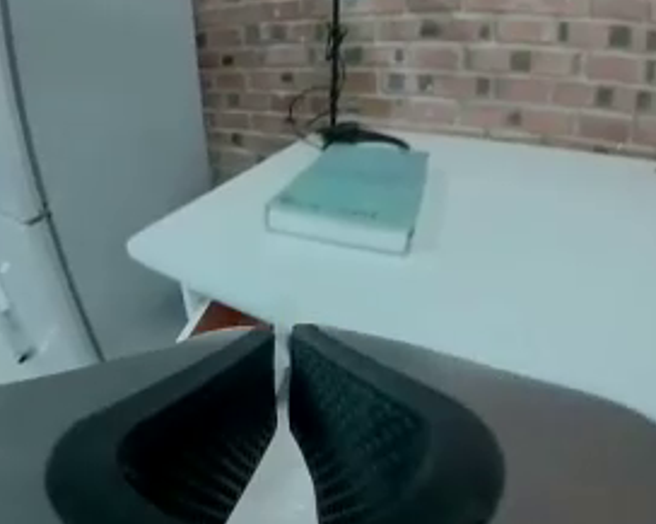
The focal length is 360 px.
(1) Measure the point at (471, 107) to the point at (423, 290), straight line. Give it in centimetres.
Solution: 50.8 centimeters
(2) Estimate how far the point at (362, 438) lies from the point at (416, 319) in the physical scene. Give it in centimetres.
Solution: 25.1 centimeters
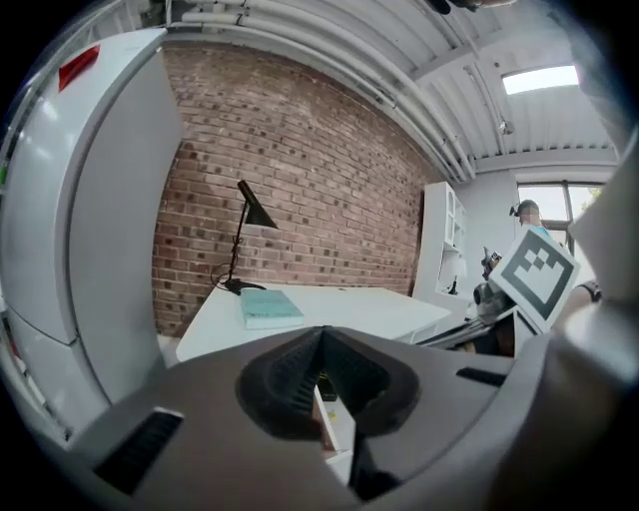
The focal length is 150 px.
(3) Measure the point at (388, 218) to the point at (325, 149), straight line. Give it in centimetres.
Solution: 76.5 centimeters
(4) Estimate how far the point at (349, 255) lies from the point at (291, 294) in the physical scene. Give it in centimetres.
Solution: 54.6 centimeters
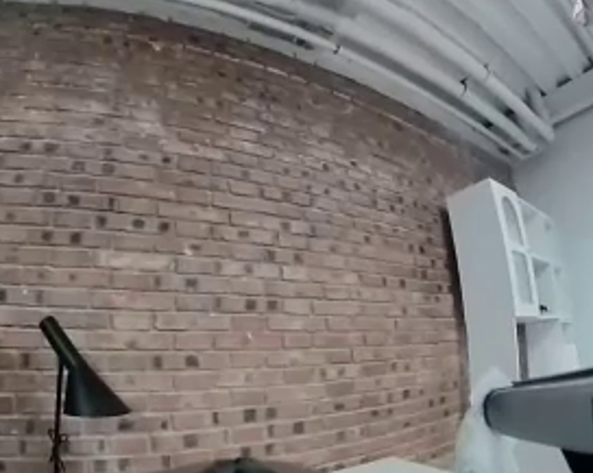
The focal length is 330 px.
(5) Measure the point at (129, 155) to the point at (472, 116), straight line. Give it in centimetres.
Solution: 205.4 centimeters
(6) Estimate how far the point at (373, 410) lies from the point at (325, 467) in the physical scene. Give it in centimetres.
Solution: 29.0 centimeters
